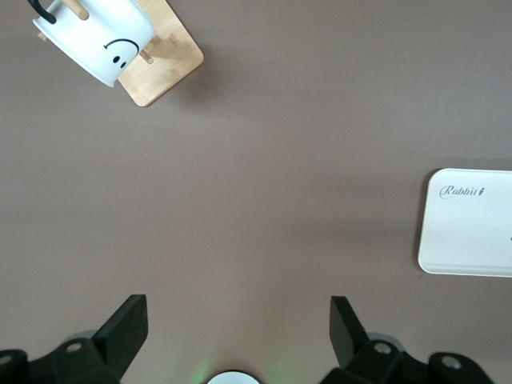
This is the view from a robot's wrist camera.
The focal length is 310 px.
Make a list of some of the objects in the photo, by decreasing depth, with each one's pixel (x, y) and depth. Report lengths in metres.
1. wooden mug rack: [172, 54]; 0.583 m
2. white mug: [114, 33]; 0.321 m

